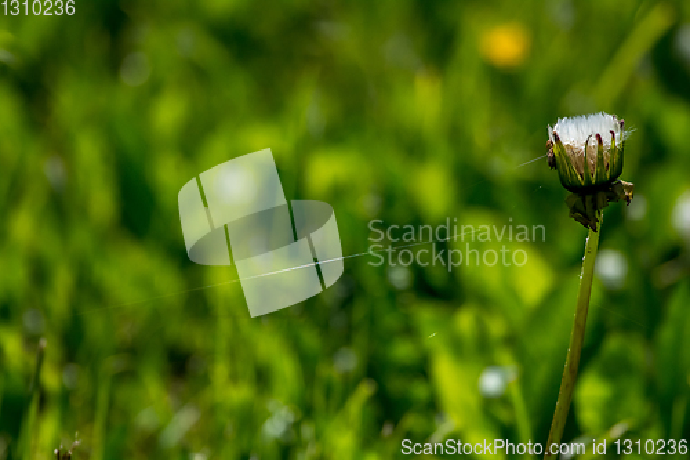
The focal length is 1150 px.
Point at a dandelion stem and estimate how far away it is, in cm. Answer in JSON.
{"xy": [574, 340], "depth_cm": 24.4}
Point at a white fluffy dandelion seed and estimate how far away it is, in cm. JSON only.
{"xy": [588, 149], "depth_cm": 23.5}
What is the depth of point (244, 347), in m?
0.328
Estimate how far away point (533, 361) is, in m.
0.301
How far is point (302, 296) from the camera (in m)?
0.349
